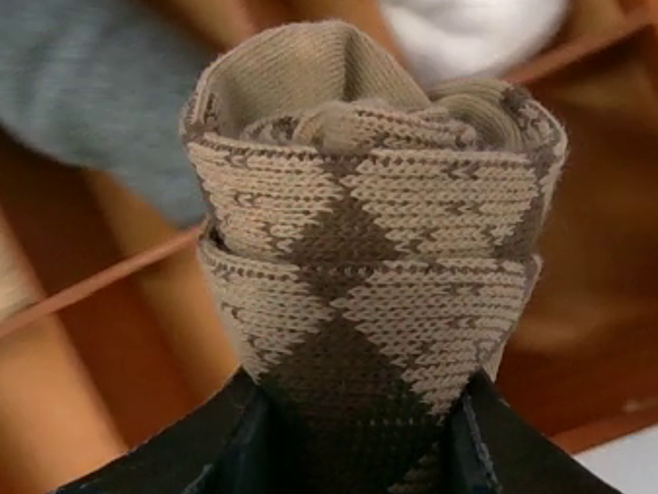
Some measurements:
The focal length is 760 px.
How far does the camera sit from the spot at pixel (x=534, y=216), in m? I'd estimate 0.103 m.
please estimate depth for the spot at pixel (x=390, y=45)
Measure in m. Its depth is about 0.216 m.
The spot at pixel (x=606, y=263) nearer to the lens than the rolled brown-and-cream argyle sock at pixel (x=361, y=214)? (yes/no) No.
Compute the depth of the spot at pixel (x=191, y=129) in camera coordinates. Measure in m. The depth is 0.114 m.
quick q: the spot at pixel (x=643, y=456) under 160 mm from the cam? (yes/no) No.
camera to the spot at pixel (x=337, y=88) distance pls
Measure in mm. The camera is 125 mm from the spot at pixel (x=337, y=88).
